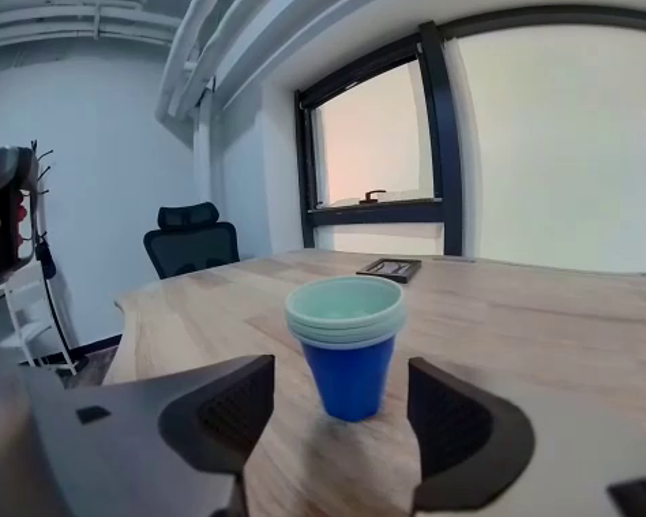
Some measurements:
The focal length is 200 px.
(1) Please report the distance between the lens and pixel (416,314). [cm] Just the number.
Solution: 25.6
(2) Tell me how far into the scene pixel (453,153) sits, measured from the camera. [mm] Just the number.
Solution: 670
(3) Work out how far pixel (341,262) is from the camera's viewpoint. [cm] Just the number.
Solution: 63.9
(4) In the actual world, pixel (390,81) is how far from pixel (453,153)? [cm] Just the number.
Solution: 55.8
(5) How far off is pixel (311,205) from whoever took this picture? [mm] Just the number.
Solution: 1341
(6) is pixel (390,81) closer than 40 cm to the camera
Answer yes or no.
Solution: No
